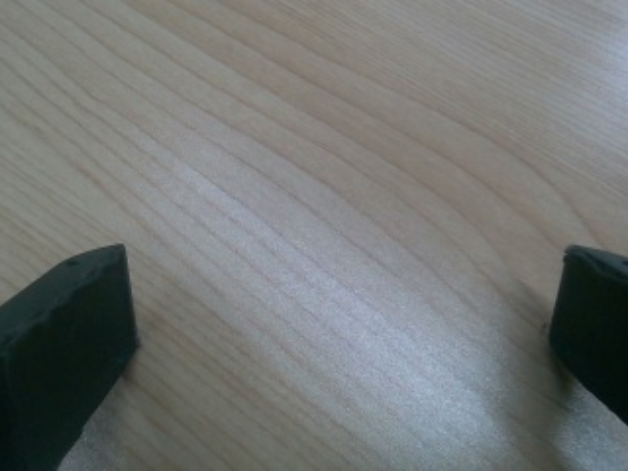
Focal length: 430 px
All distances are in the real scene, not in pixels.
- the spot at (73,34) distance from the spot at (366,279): 0.126 metres
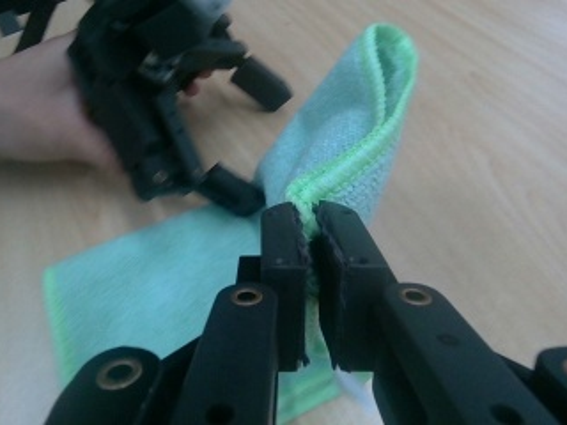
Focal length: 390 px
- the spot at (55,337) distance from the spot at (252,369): 0.188 metres
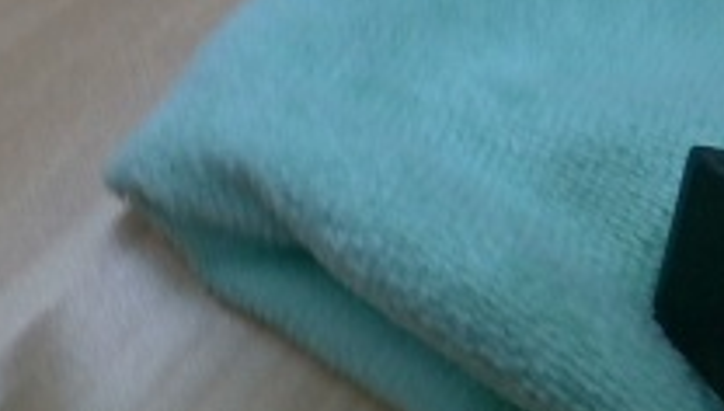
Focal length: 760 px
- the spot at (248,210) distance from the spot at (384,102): 0.025 metres
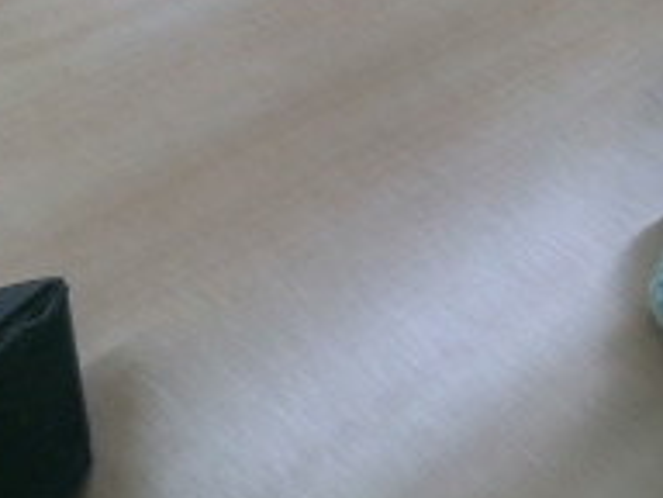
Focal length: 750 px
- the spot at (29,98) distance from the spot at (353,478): 0.077 metres
